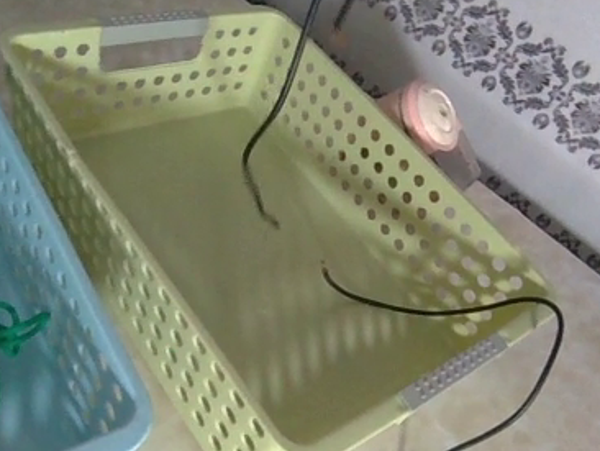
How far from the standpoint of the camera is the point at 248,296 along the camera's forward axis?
1.297ft

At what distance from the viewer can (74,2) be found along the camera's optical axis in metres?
0.55

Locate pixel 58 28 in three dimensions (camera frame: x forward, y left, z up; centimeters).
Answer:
(37.8, 14.2, 11.5)

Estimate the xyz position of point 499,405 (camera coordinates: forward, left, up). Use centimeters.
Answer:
(40.9, -12.7, -11.5)

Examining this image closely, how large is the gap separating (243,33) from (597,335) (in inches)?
13.64

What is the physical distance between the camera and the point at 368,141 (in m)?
0.45

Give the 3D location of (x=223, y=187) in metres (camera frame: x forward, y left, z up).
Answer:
(0.454, 0.054, 0.026)

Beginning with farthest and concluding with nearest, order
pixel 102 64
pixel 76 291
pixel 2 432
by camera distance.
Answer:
pixel 102 64, pixel 2 432, pixel 76 291

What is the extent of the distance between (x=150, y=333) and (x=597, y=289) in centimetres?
37.9

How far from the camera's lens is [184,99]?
1.568 ft

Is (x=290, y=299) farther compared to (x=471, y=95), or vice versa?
(x=471, y=95)

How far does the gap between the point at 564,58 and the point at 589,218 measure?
0.15 meters

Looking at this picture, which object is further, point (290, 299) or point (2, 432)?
point (290, 299)

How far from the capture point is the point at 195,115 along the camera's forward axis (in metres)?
0.50

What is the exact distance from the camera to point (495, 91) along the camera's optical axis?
612 millimetres

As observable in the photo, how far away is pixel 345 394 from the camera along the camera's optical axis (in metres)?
0.37

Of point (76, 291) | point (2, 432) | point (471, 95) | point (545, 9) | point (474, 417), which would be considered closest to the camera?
point (76, 291)

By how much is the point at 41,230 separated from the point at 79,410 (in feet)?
0.28

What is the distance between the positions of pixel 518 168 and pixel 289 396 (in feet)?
1.23

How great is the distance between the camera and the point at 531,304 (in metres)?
0.38

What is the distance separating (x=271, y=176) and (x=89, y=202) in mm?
187

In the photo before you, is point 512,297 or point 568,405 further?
point 568,405

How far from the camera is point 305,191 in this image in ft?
1.58
